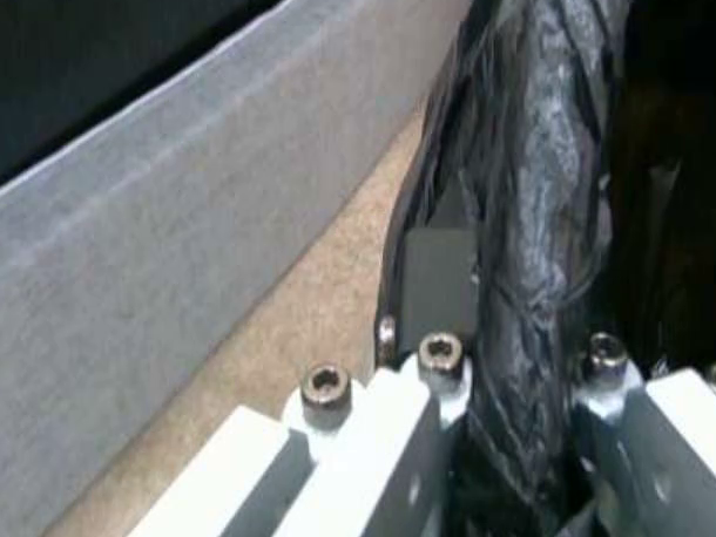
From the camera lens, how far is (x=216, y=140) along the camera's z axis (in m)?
0.42

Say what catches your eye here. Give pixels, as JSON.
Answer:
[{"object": "crinkly black bag", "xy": [537, 184]}]

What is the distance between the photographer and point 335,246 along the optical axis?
0.60m

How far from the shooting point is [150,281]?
42.4 cm

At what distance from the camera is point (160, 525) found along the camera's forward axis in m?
0.07

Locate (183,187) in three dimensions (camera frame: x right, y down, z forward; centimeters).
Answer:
(-12.0, -4.4, 41.6)

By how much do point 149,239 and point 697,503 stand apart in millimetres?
385

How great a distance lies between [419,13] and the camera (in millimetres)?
640

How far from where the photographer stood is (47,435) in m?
0.40

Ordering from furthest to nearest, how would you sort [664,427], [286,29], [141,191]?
1. [286,29]
2. [141,191]
3. [664,427]

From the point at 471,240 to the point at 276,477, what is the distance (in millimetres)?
53

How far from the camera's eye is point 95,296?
38.8 cm

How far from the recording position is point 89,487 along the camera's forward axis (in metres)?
0.45

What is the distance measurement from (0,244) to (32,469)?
0.399ft

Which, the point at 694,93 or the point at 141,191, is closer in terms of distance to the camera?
the point at 694,93

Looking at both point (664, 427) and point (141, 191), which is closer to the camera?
point (664, 427)

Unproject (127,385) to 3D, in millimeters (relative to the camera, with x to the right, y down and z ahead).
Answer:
(-164, 62, 442)

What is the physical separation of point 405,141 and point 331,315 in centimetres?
22.1
